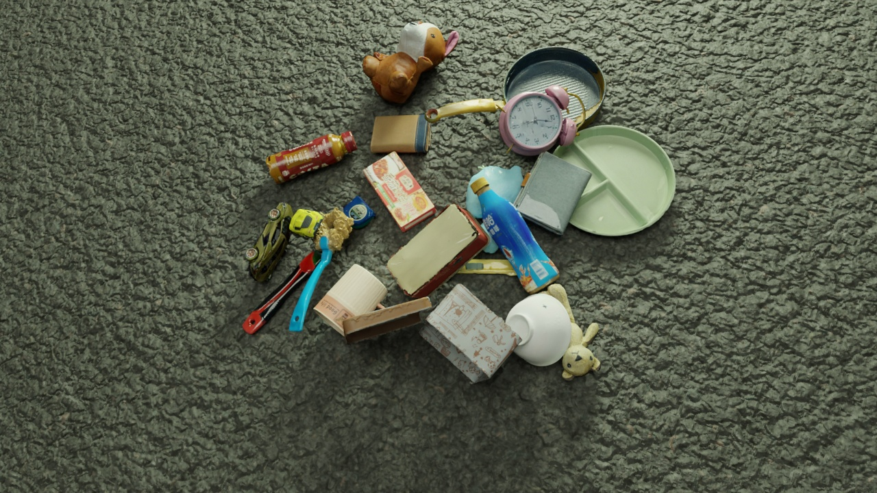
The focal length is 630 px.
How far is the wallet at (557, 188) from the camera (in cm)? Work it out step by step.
Edge pixels: (565, 161), (535, 223)
True size: about 12.4 cm
Apparent size = sqrt((565 - 535)^2 + (223 - 161)^2) = 69 px
Distance from the camera = focal length * true size / apparent size = 630 * 12.4 / 69 = 113.2 cm
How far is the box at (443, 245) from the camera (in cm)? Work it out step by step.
Edge pixels: (399, 287), (475, 219)
True size: about 17.5 cm
Apparent size = sqrt((475 - 399)^2 + (287 - 219)^2) = 102 px
Distance from the camera = focal length * true size / apparent size = 630 * 17.5 / 102 = 108.1 cm
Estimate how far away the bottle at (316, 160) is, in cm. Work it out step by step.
Edge pixels: (269, 171), (355, 140)
True size: about 18.0 cm
Apparent size = sqrt((355 - 269)^2 + (171 - 140)^2) = 91 px
Distance from the camera = focal length * true size / apparent size = 630 * 18.0 / 91 = 124.6 cm
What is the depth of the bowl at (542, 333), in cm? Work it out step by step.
Edge pixels: (542, 291), (542, 366)
True size: about 12.0 cm
Apparent size = 366 - 291 = 75 px
Distance from the camera = focal length * true size / apparent size = 630 * 12.0 / 75 = 100.8 cm
